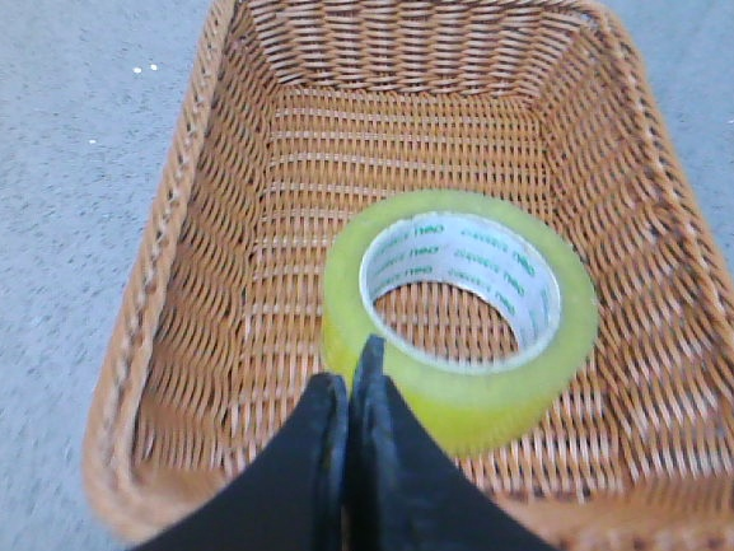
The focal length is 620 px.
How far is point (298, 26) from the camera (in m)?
0.389
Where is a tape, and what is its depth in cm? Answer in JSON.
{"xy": [467, 241], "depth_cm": 28.2}
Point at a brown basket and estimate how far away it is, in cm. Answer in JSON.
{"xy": [328, 107], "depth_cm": 40.0}
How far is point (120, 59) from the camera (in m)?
0.430
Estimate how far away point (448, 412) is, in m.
0.217
